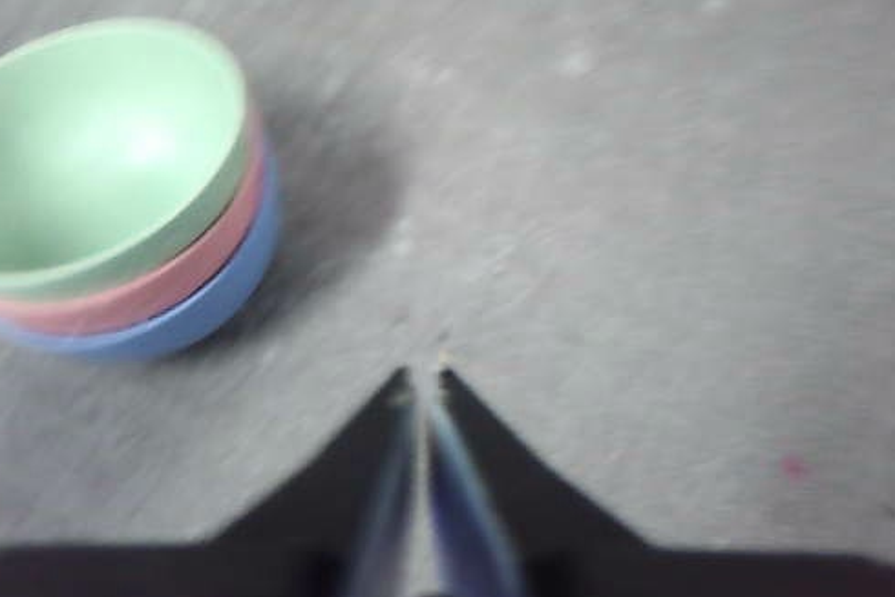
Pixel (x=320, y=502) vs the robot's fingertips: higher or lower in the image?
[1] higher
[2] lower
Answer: 2
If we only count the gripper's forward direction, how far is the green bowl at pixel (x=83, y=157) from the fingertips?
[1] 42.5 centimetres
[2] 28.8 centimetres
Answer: 2
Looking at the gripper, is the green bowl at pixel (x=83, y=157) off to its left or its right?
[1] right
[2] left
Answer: 2
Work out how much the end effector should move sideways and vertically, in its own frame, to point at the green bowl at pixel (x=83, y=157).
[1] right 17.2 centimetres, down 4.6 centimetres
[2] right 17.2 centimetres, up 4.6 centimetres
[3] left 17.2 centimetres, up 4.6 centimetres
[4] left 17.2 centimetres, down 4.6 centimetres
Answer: 4
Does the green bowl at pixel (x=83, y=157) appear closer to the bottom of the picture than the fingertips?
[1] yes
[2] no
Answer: 2
